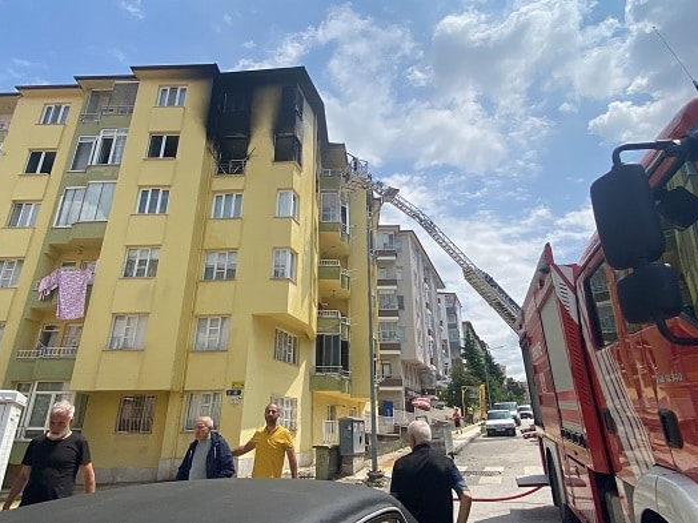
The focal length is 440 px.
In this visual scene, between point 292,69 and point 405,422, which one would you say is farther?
point 405,422

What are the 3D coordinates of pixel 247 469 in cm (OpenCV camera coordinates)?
(-364, 741, 1582)

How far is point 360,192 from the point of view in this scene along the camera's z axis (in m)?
28.7

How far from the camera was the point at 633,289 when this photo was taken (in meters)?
1.84

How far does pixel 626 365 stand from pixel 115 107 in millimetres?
25765

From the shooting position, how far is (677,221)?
2148 mm

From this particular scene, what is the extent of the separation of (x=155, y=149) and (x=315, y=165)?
7.82 m

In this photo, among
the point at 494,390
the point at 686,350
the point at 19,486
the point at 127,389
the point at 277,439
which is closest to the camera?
the point at 686,350

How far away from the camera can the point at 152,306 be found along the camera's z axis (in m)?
17.8

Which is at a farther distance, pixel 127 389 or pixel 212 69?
pixel 212 69

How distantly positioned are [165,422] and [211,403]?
1.89 metres

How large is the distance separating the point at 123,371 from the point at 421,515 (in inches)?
643

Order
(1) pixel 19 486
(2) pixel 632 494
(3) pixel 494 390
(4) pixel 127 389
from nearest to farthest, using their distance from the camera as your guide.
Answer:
(2) pixel 632 494 → (1) pixel 19 486 → (4) pixel 127 389 → (3) pixel 494 390

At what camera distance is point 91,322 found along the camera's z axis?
694 inches

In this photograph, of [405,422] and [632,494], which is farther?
[405,422]

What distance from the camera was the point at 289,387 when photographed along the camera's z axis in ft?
63.1

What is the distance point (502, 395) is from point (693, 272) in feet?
223

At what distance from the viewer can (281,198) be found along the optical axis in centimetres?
1985

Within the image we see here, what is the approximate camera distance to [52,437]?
186 inches

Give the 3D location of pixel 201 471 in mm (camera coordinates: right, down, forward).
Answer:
(-1822, 2601, 5482)

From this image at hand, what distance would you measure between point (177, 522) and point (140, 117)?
23.3 metres

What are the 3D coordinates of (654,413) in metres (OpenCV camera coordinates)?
(1.81, 0.90, 2.64)

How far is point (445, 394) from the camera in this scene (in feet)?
175
